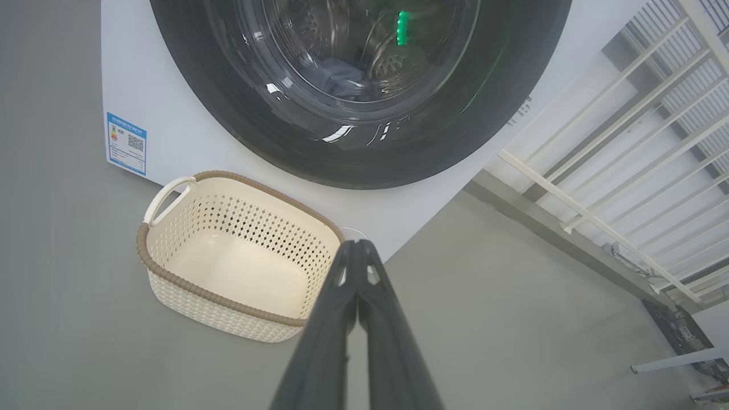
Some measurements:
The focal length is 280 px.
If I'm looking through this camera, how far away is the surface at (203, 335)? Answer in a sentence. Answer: I'd say 41 cm.
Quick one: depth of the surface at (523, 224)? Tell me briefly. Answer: 146 cm from the camera.
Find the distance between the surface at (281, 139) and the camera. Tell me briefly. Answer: Close to 40 cm.
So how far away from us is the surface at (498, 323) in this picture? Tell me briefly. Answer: 79 cm from the camera.
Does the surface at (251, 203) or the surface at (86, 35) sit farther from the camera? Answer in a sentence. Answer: My answer is the surface at (86, 35).
